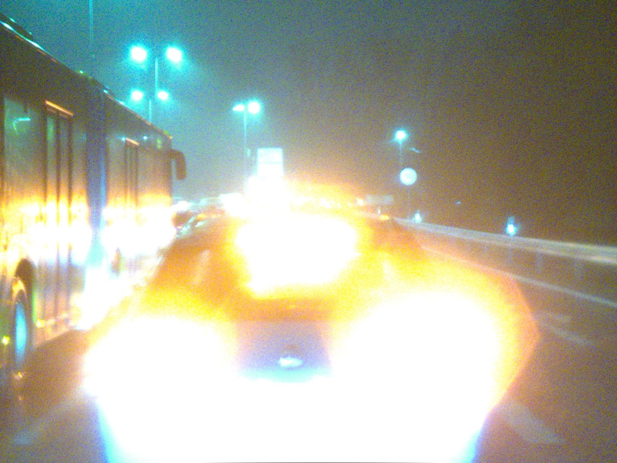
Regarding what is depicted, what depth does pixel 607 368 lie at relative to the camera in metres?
12.7

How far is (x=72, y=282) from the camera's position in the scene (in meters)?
12.0

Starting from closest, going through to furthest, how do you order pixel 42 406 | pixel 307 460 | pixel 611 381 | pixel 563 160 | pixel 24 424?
pixel 307 460 → pixel 24 424 → pixel 42 406 → pixel 611 381 → pixel 563 160

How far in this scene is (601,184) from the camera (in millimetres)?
40457

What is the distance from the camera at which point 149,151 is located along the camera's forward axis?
18.6 m

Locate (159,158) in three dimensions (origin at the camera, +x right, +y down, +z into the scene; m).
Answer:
(-2.30, -1.12, 20.35)

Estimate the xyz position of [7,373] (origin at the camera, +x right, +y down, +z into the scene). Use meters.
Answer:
(-2.14, 1.00, 9.40)

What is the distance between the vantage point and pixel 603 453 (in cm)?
833

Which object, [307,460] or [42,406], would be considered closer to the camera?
[307,460]

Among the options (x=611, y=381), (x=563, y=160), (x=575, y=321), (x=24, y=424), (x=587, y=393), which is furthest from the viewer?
(x=563, y=160)

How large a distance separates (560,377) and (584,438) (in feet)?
10.3

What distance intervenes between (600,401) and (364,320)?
18.1 feet

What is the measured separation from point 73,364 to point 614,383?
16.6 ft

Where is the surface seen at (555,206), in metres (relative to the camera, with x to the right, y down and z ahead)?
(9.07, -0.91, 48.63)

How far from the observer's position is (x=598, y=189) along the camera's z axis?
46289mm

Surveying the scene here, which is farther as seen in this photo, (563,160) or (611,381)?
(563,160)

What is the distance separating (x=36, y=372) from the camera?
34.0ft

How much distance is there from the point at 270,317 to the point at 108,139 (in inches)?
375

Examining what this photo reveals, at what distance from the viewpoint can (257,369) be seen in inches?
214

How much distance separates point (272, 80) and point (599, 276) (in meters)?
23.2

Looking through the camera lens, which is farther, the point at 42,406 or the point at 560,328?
the point at 560,328

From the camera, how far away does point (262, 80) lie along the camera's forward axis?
556 cm

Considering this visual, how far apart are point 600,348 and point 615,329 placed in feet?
7.02
